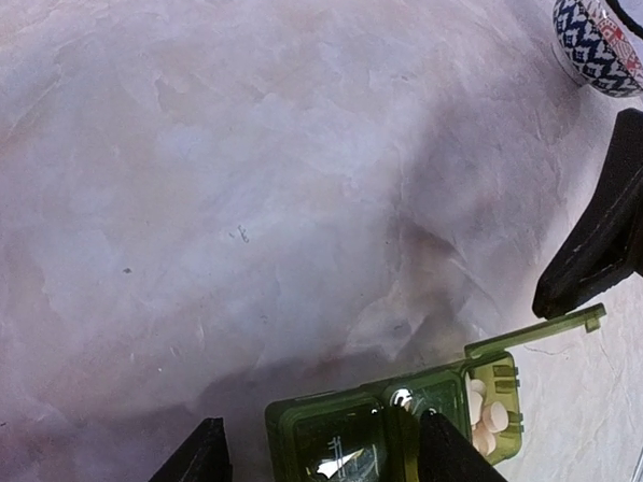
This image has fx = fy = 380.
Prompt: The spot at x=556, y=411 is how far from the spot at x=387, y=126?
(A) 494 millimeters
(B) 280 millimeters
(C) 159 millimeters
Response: (C)

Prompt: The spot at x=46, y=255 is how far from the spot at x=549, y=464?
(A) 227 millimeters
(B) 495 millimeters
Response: (A)

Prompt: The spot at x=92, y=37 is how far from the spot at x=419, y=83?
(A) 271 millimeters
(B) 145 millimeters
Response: (B)

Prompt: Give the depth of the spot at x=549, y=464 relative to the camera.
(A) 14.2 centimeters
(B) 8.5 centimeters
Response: (A)

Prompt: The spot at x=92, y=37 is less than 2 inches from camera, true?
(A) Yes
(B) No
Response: (B)

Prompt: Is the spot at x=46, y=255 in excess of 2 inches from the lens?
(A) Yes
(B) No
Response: (A)

